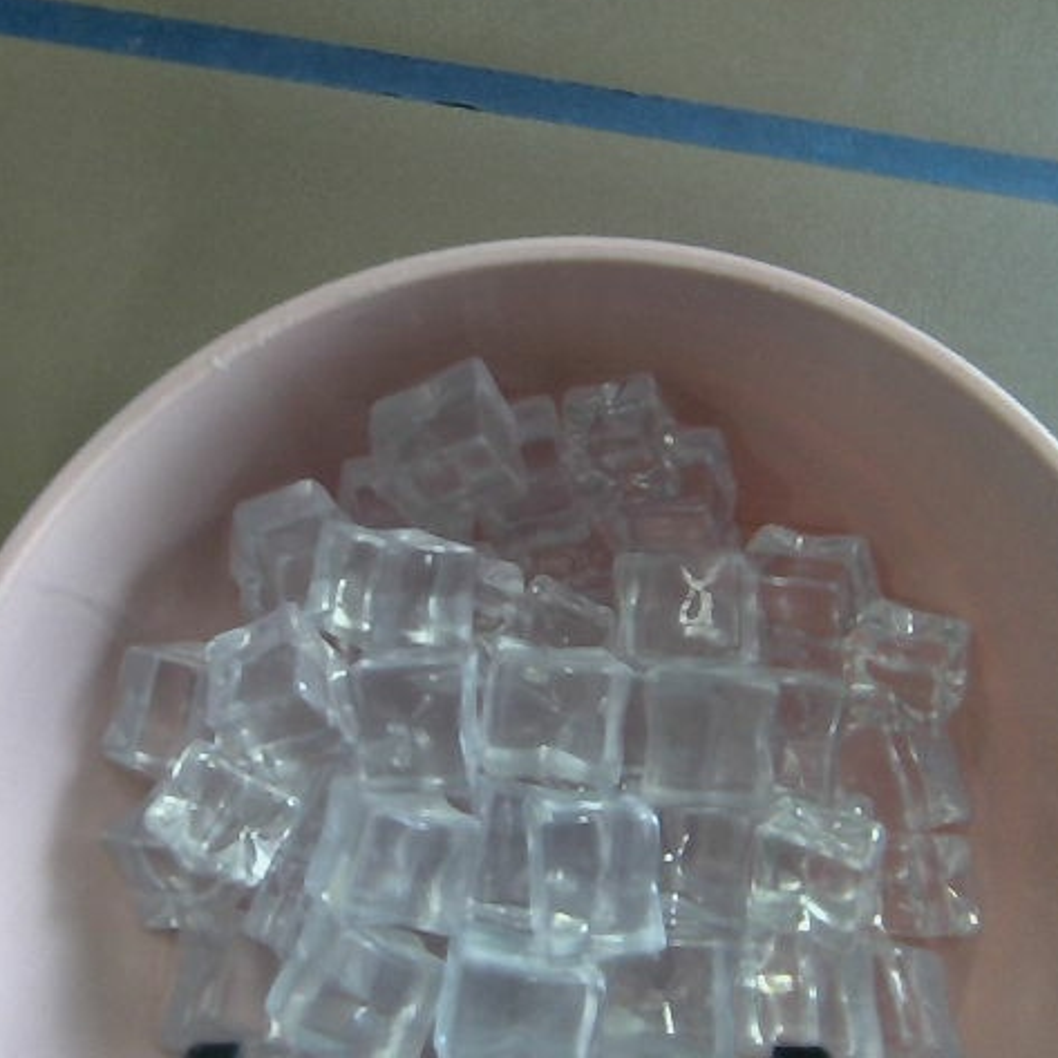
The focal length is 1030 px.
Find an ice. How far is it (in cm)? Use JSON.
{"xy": [159, 712], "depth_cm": 20.0}
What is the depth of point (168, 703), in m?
0.199
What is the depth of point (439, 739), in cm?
18.9
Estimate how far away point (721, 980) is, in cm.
18.6
